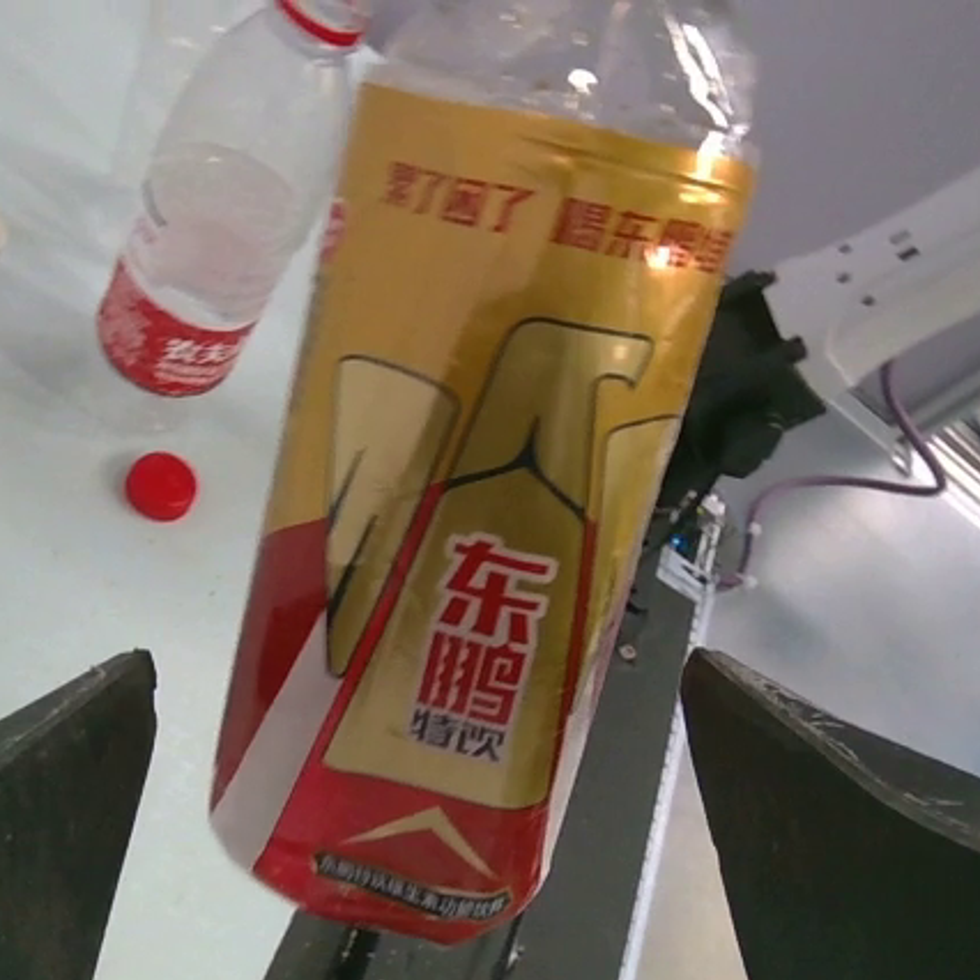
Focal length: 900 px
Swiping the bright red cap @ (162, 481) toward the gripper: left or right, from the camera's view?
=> right
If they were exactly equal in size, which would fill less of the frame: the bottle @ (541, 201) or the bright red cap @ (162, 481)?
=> the bright red cap
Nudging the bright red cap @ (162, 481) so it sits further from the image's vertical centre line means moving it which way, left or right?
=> left
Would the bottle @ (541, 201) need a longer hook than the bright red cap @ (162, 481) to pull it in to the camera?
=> no
